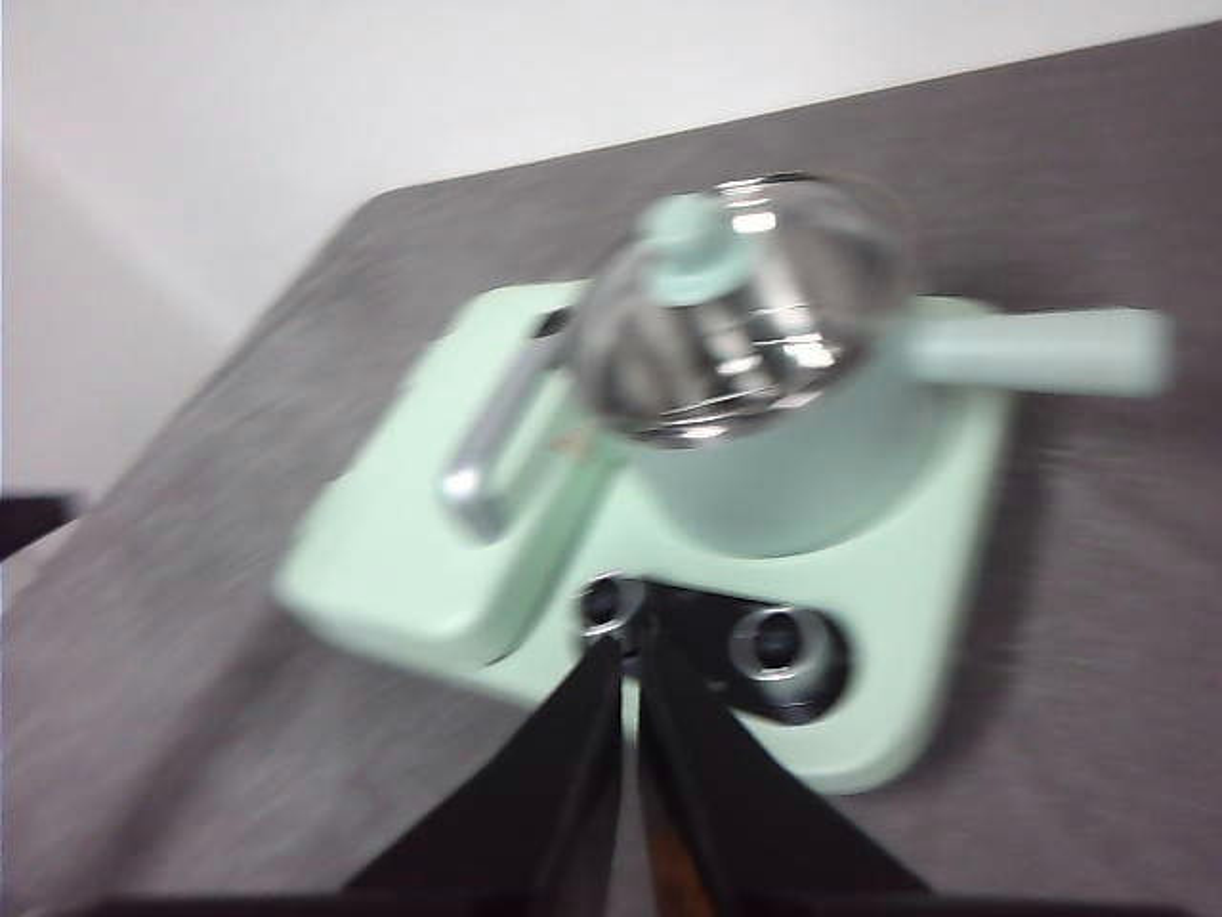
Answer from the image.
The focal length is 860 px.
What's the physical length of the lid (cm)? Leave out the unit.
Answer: 14.6
